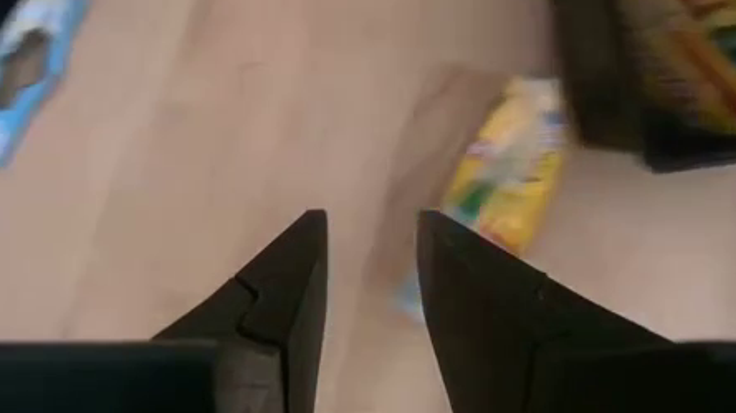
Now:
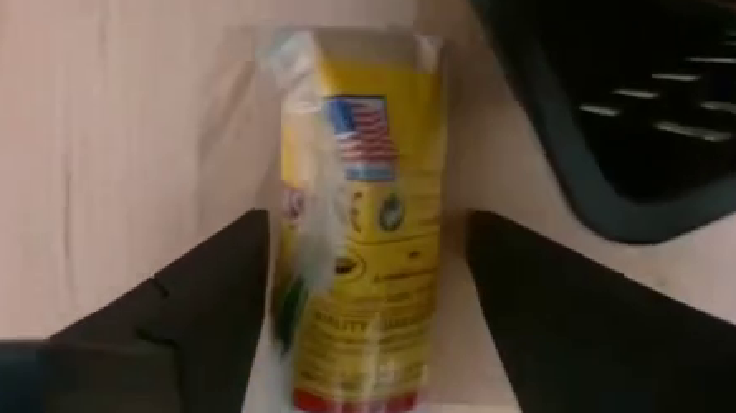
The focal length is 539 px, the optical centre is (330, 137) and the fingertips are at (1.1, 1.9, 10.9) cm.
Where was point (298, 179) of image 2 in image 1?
[496, 137]
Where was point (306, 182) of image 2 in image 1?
[503, 139]
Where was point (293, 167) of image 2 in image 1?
[493, 131]
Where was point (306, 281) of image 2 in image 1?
[492, 184]
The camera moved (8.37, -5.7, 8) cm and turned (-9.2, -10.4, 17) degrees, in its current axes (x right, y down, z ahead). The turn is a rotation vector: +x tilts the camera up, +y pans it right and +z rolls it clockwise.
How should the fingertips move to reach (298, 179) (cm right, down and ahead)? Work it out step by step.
Match in image 1: (496, 137)
Lens distortion: small
Corrected for the turn = (496, 137) rotated by (9.2, 10.4, -17) degrees = (593, -22)
Disparity in x = 593 - 298 = 295 px
Pixels from centre = 593 - 330 = 263 px
Depth = (focal length * move right - pixels from centre * move ahead) / disparity = (539 * 8.37 - 263 * 8) / 295 = (4511.43 - 2104) / 295 = 2407.43 / 295 = 8.2 cm
Right of the camera = (x - centre x) * depth / focal length = (298 - 330) * 8.2 / 539 = -0.5 cm
Down from the camera = (y - centre y) * depth / focal length = (179 - 137) * 8.2 / 539 = 0.6 cm
From the fingertips = (right, down, depth) - fingertips = (-0.5, 0.6, 8.2) - (1.1, 1.9, 10.9) = (-1.6, -1.3, -2.7) cm
Between the fingers? no
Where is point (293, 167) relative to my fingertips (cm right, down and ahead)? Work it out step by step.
Match in image 1: (493, 131)
Lens distortion: small
Corrected for the turn = (493, 131) rotated by (9.2, 10.4, -17) degrees = (588, -27)
Disparity in x = 588 - 293 = 295 px
Pixels from centre = 588 - 330 = 258 px
Depth = (focal length * move right - pixels from centre * move ahead) / disparity = (539 * 8.37 - 258 * 8) / 295 = (4511.43 - 2064) / 295 = 2447.43 / 295 = 8.3 cm
Right of the camera = (x - centre x) * depth / focal length = (293 - 330) * 8.3 / 539 = -0.6 cm
Down from the camera = (y - centre y) * depth / focal length = (167 - 137) * 8.3 / 539 = 0.5 cm
From the fingertips = (right, down, depth) - fingertips = (-0.6, 0.5, 8.3) - (1.1, 1.9, 10.9) = (-1.7, -1.4, -2.6) cm
Between the fingers? no
